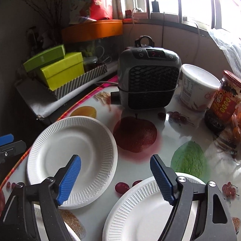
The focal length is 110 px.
Q1. What is the depth value of the white tub at column 198, row 87 (centimeters)? Round it.
A1. 20 centimeters

Q2. Using depth, how far is the grey heater at column 148, row 79 from the point at column 122, row 196 (centimeters)? Round it.
A2. 18 centimeters

Q3. How far off is the point at column 179, row 98 from whoever took this picture (centimeters)? Round it.
A3. 29 centimeters

Q4. In terms of depth, which comes first from the camera: the grey heater at column 148, row 79 or the point at column 173, row 125?
A4. the grey heater at column 148, row 79

Q5. How long would a straight line from the white tub at column 198, row 87 to the point at column 179, row 98 be (centimeters)? Round it.
A5. 9 centimeters

Q6. In this picture, how far from the camera is the point at column 74, row 190 (centimeters)? Round it.
A6. 14 centimeters

Q7. Which is the more faraway one, the point at column 140, row 136 or the point at column 95, row 194?
A7. the point at column 140, row 136

